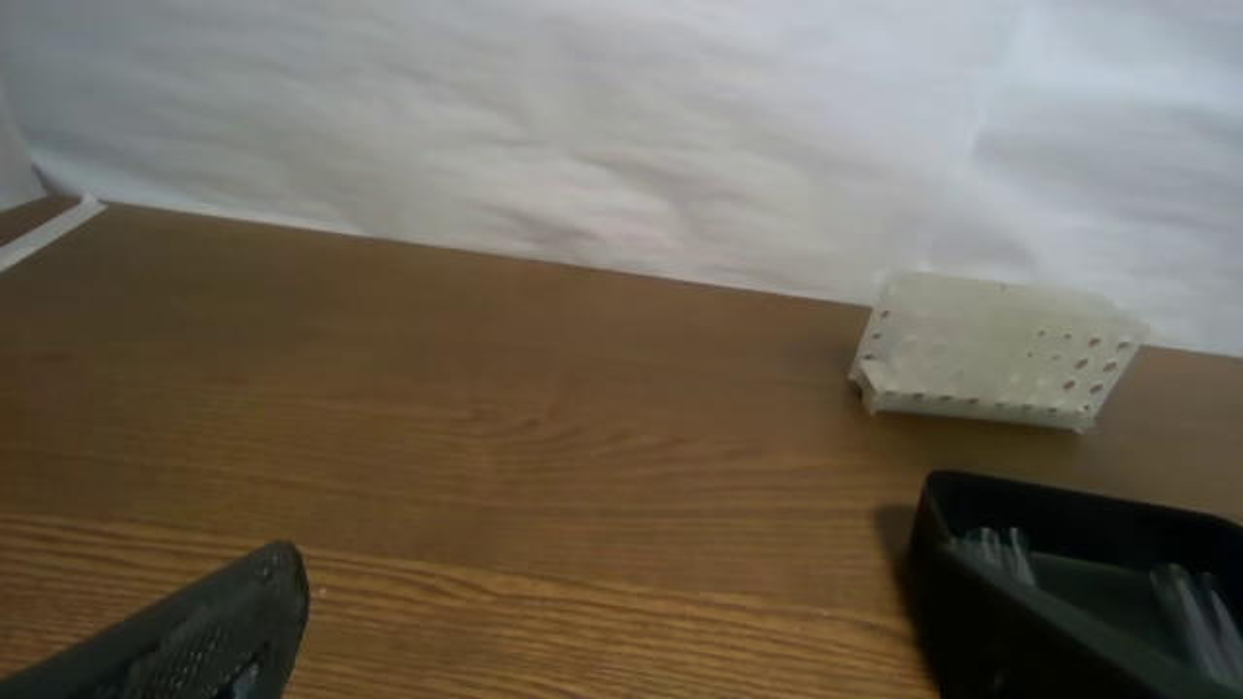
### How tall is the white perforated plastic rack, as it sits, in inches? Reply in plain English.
The white perforated plastic rack rises 3.7 inches from the table.

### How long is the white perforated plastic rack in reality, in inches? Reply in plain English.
The span of the white perforated plastic rack along its longest direction is 7.3 inches.

